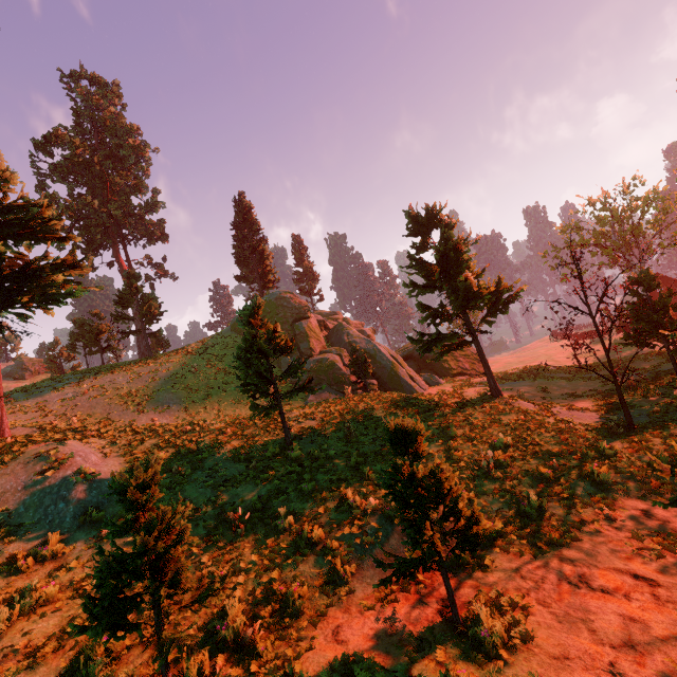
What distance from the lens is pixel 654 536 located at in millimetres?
7500

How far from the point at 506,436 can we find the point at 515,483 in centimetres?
351

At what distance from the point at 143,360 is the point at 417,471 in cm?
3065

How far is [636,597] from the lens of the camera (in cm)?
587

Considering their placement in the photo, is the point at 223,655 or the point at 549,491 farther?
the point at 549,491

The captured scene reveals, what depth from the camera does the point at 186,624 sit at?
6.60 metres

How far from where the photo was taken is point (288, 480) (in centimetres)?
1112

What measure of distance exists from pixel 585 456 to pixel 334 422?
9.81 meters

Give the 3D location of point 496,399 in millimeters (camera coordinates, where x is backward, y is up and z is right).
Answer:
(-17656, -3173, 8249)

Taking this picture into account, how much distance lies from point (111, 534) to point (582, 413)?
18.3 m

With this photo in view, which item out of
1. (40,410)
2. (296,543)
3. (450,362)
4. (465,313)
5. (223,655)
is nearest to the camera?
(223,655)

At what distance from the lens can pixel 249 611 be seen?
22.7 ft

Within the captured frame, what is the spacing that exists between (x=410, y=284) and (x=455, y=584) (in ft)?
50.9

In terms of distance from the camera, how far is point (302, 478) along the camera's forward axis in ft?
35.3

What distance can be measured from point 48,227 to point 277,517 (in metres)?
19.6

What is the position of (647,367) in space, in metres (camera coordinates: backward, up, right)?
(-23.38, -2.01, 21.37)

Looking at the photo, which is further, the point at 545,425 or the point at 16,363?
the point at 16,363

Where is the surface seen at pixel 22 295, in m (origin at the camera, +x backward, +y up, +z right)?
(-14.77, 1.87, -13.78)

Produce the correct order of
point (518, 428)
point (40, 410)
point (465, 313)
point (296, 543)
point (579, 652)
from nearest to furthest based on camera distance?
point (579, 652) < point (296, 543) < point (518, 428) < point (465, 313) < point (40, 410)

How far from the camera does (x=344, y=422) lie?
53.2 ft

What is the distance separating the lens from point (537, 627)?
5.56 meters

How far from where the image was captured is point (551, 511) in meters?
8.84

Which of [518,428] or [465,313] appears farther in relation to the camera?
[465,313]
